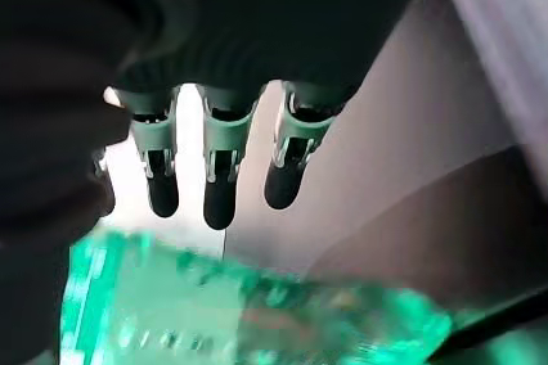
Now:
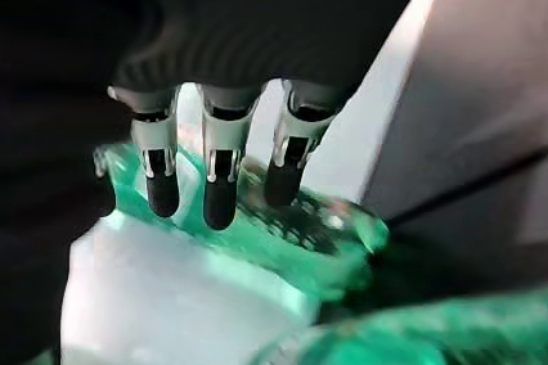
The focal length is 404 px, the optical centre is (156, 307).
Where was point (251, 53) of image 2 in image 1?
on the gripper
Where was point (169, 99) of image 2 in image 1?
on the gripper
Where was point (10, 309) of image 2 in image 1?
on the gripper
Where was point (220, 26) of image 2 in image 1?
on the gripper
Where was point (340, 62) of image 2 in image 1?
on the gripper
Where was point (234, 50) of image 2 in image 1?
on the gripper
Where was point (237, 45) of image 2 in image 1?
on the gripper
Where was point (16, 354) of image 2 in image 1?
on the gripper
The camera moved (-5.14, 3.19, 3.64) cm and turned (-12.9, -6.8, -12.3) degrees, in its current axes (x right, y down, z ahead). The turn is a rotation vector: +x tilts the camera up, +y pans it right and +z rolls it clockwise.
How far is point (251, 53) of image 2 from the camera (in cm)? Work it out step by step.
Match in image 1: it moves with the camera, so can't triangulate
Depth by eye ≈ 7.2 cm
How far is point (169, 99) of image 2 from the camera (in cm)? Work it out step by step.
Match in image 1: it moves with the camera, so can't triangulate
Depth by eye ≈ 11.8 cm
